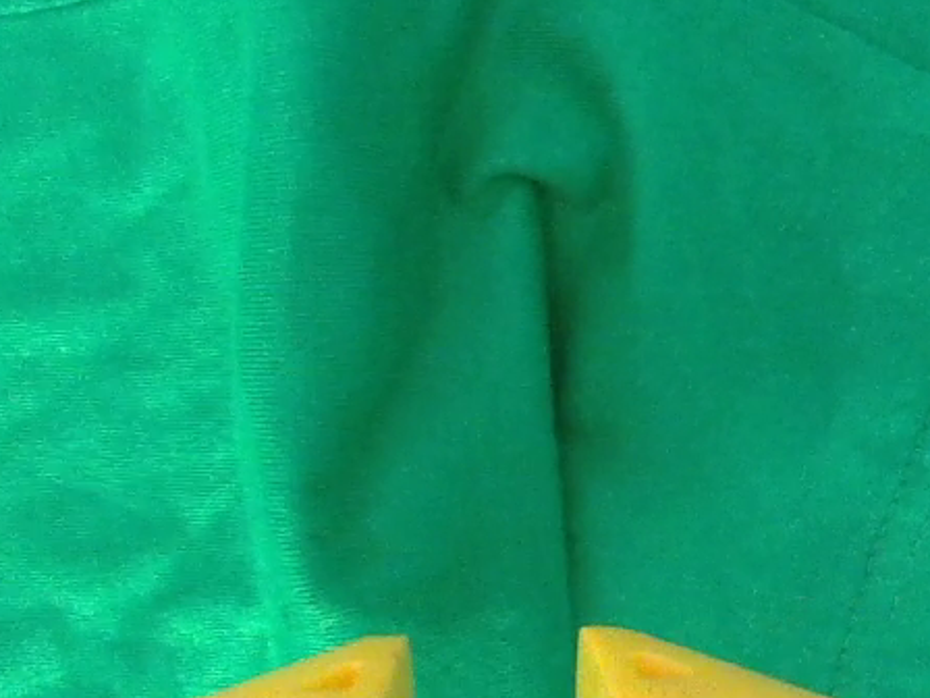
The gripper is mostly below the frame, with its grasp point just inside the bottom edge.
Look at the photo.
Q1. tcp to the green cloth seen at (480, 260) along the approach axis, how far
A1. 6.0 centimeters

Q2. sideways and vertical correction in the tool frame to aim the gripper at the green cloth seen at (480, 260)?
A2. 0.2 centimeters to the left; 3.0 centimeters up

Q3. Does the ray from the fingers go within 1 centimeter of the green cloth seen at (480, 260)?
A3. no

